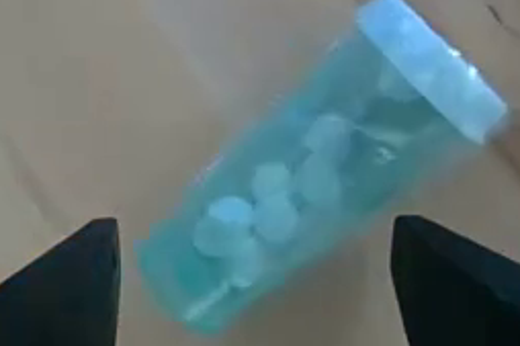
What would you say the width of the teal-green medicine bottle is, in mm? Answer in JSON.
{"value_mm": 25}
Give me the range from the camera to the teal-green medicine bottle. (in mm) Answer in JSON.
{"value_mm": 97}
